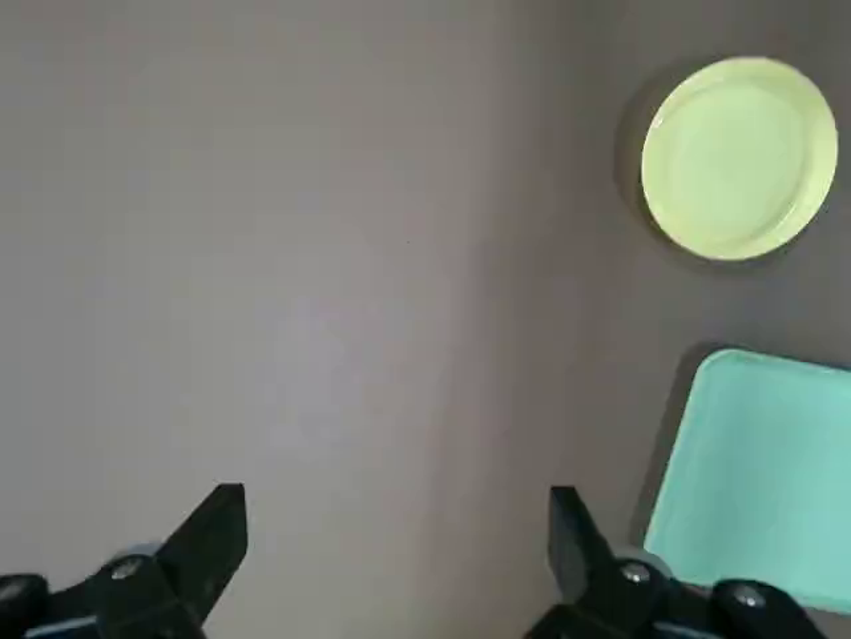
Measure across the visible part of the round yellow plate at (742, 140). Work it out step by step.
Physical size ≈ 18.7 cm
Edges: (739, 59), (739, 258)
Size in the image = 258 − 59 = 199 px
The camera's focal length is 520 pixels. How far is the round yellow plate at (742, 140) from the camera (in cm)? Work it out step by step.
Depth = focal length × physical size / size in the image = 520 × 18.7 / 199 = 48.9 cm
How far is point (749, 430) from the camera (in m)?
0.551
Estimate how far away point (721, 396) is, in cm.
54.5
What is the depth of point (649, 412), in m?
0.549
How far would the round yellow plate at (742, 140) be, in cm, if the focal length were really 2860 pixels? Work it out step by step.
Depth = focal length × physical size / size in the image = 2860 × 18.7 / 199 = 268.8 cm
